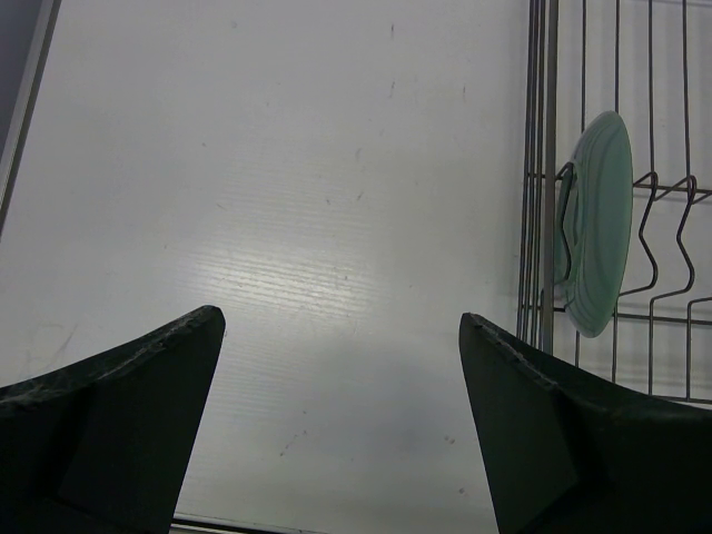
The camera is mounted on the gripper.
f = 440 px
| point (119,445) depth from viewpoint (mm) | 88 |
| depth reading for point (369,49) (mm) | 387 |
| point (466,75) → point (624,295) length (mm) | 233 |
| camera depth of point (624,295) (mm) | 362 |
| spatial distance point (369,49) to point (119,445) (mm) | 384 |
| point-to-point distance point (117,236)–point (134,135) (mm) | 89 |
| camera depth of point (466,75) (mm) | 386 |
